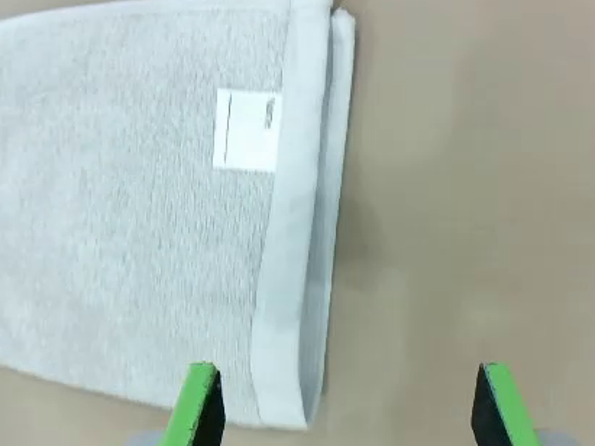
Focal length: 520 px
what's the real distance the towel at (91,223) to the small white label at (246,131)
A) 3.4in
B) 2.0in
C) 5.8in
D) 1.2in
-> A
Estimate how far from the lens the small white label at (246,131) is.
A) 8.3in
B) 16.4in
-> A
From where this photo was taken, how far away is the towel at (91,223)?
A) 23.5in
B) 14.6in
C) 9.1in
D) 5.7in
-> C
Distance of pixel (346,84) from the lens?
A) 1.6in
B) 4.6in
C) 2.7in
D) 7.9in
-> D
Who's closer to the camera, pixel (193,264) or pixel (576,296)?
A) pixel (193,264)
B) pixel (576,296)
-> B
